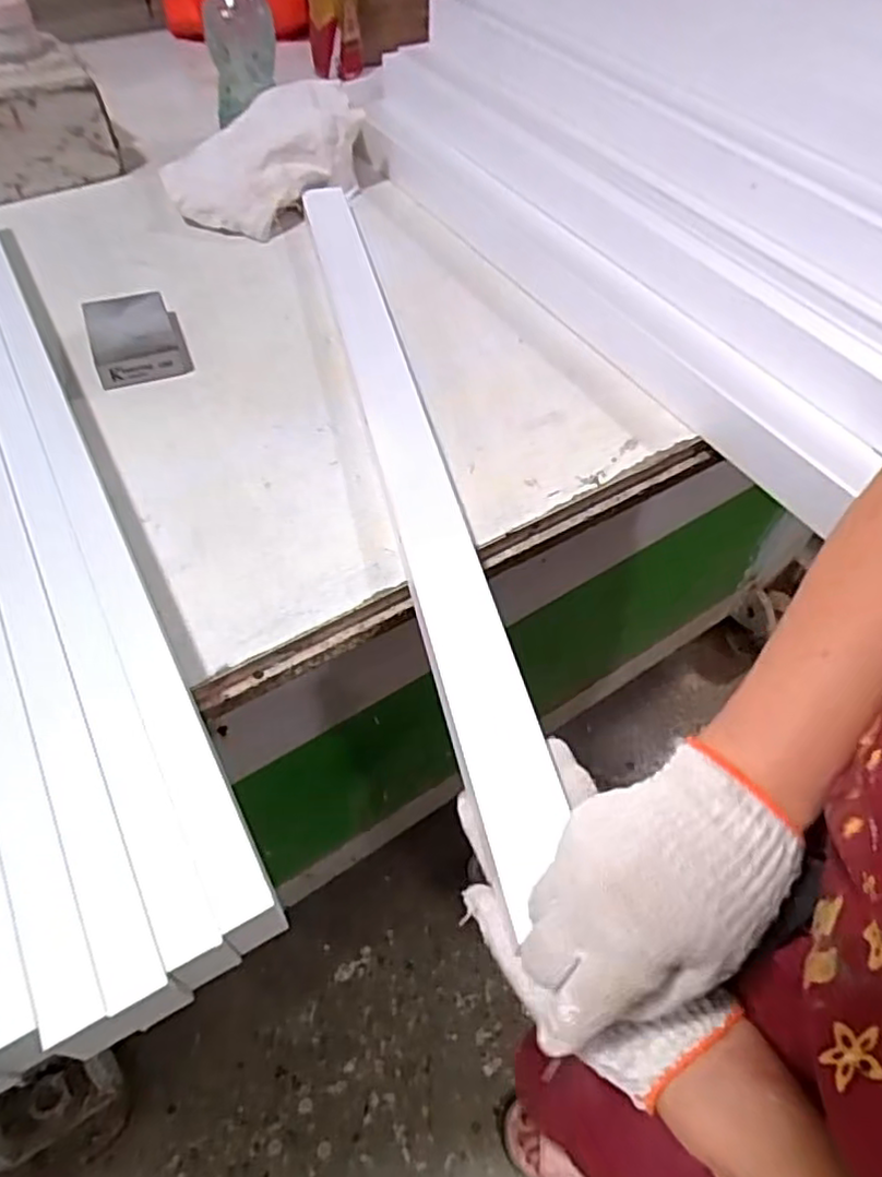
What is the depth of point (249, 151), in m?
0.81
